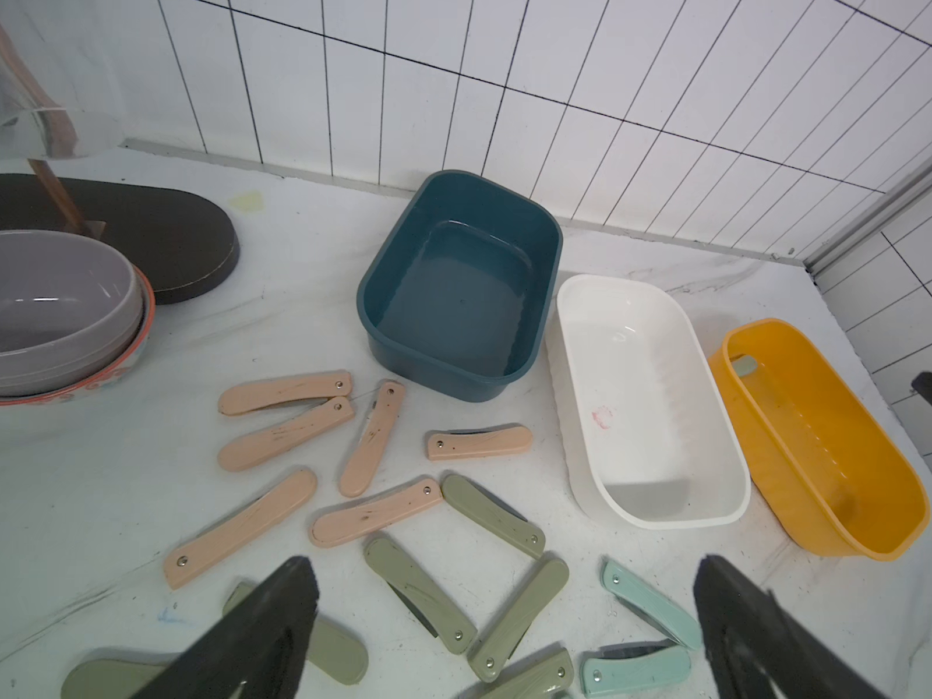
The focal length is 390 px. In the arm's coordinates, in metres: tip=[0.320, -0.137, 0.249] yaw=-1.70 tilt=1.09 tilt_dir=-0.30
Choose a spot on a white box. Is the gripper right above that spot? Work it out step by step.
White box: pixel (568, 364)
Going straight down, the gripper lands at: (391, 614)
Gap right in the image ≈ 0.127 m
Gap up in the image ≈ 0.181 m
Image right, in the arm's axes = (cos(yaw), sin(yaw)) = (cos(-1.70), sin(-1.70)) = (-0.129, -0.992)
Image up, in the arm's axes = (-sin(yaw), cos(yaw)) = (0.992, -0.129)
Move = gap right × image right + gap up × image up = 0.127 × (-0.129, -0.992) + 0.181 × (0.992, -0.129) = (0.163, -0.149) m
Target = tip + move = (0.320, -0.137) + (0.163, -0.149) = (0.483, -0.286) m
Length of the move = √(0.163² + (-0.149)²) = 0.221 m
Lined up (within 0.02 m)? 0.221 ≥ 0.02, so no
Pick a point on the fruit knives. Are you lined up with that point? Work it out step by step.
Fruit knives: pixel (376, 512)
Going straight down, the gripper lands at: (391, 614)
Gap right in the image ≈ -0.020 m
Gap up in the image ≈ 0.062 m
Image right, in the arm's axes = (cos(yaw), sin(yaw)) = (cos(-1.70), sin(-1.70)) = (-0.129, -0.992)
Image up, in the arm's axes = (-sin(yaw), cos(yaw)) = (0.992, -0.129)
Move = gap right × image right + gap up × image up = -0.020 × (-0.129, -0.992) + 0.062 × (0.992, -0.129) = (0.064, 0.012) m
Target = tip + move = (0.320, -0.137) + (0.064, 0.012) = (0.384, -0.125) m
Length of the move = √(0.064² + 0.012²) = 0.065 m
Lined up (within 0.02 m)? 0.065 ≥ 0.02, so no
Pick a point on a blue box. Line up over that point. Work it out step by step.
Blue box: pixel (376, 285)
Going straight down, the gripper lands at: (391, 614)
Gap right in the image ≈ -0.051 m
Gap up in the image ≈ 0.233 m
Image right, in the arm's axes = (cos(yaw), sin(yaw)) = (cos(-1.70), sin(-1.70)) = (-0.129, -0.992)
Image up, in the arm's axes = (-sin(yaw), cos(yaw)) = (0.992, -0.129)
Move = gap right × image right + gap up × image up = -0.051 × (-0.129, -0.992) + 0.233 × (0.992, -0.129) = (0.238, 0.021) m
Target = tip + move = (0.320, -0.137) + (0.238, 0.021) = (0.558, -0.116) m
Length of the move = √(0.238² + 0.021²) = 0.239 m
Already lined up (within 0.02 m)? 0.239 ≥ 0.02, so no
